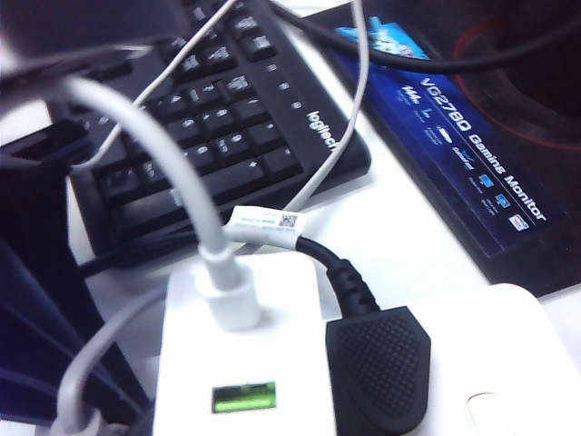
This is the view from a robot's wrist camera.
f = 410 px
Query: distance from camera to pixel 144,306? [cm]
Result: 17.2 centimetres.
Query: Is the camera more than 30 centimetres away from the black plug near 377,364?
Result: Nope.
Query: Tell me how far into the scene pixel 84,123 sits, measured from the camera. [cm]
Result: 22.0 centimetres.
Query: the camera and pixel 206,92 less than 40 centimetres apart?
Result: Yep.
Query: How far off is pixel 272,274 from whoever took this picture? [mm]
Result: 94 millimetres.
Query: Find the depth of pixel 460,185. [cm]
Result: 23.1 centimetres.
